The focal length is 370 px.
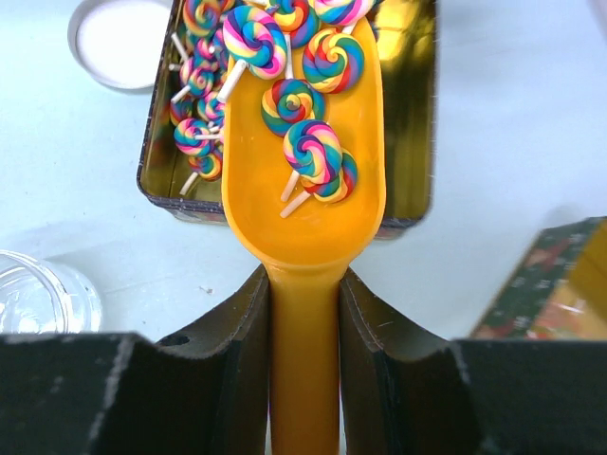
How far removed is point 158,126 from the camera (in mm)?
240

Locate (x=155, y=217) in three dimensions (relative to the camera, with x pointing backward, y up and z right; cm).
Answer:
(-25.7, 0.9, -10.6)

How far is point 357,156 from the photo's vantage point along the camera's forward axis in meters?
0.148

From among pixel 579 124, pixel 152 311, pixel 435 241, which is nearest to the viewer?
pixel 152 311

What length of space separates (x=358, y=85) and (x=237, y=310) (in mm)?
105

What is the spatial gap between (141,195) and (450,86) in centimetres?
27.4

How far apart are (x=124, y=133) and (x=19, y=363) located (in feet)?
0.873

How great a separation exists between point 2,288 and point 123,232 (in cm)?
7.8

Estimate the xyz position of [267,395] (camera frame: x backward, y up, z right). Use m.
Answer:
(-0.118, -0.053, -0.013)

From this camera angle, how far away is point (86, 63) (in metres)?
0.269

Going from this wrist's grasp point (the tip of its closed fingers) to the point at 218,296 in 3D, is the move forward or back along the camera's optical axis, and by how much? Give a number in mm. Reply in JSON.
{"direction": "forward", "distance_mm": 105}

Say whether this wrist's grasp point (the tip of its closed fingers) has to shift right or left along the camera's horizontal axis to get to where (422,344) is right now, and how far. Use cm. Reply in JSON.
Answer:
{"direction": "right", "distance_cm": 2.4}

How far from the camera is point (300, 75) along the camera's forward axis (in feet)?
0.510

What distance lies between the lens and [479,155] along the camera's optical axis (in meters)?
0.318

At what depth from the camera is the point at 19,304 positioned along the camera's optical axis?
0.229m

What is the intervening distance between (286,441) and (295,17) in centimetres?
15.9

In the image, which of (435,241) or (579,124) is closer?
(435,241)

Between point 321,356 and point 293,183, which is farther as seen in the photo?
point 293,183

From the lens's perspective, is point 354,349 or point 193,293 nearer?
point 354,349

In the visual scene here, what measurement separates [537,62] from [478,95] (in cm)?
8.1

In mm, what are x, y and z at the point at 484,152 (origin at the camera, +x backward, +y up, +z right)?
(-320, 67, 153)

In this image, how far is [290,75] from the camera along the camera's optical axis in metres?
0.152

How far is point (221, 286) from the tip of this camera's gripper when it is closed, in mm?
123

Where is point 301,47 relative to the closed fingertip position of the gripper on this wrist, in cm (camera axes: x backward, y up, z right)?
(-0.6, 9.4, -0.2)

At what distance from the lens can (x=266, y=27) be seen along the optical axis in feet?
0.478

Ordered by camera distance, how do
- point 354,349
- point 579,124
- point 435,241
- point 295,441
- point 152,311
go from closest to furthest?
point 354,349 → point 295,441 → point 152,311 → point 435,241 → point 579,124

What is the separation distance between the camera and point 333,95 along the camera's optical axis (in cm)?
15.6
